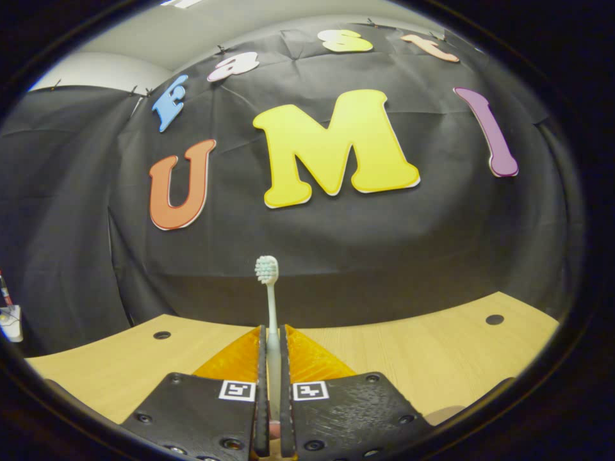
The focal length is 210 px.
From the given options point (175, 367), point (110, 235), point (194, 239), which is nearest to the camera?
point (175, 367)

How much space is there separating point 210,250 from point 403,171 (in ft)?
1.750

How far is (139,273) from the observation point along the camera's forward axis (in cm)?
59.7

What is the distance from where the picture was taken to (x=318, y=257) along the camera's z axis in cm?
45.1

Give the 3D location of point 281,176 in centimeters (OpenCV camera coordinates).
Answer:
(-6.0, -14.9, 47.7)

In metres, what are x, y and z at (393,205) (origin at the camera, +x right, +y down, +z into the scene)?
(0.188, -0.062, 0.415)

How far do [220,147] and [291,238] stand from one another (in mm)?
378

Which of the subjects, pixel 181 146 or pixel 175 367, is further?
pixel 181 146

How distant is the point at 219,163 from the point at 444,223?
0.606 metres

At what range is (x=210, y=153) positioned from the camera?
1.756 feet

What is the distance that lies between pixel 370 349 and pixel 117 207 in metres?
1.077

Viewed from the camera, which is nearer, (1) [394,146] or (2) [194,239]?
(1) [394,146]

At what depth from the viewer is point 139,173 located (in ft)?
1.998

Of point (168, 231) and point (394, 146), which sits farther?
point (168, 231)

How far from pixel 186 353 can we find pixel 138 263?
0.479 metres

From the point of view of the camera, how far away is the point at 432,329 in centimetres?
36.4

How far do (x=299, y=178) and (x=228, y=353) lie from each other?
0.437 metres

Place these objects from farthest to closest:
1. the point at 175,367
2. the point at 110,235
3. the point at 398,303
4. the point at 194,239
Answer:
the point at 110,235
the point at 194,239
the point at 398,303
the point at 175,367

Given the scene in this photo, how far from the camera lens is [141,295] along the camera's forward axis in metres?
0.597

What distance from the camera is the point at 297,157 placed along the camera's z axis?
473 millimetres

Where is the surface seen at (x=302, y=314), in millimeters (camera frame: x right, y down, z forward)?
(-6, 234, 466)

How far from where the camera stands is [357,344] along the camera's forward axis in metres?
0.384

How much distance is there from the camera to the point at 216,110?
1.755 feet
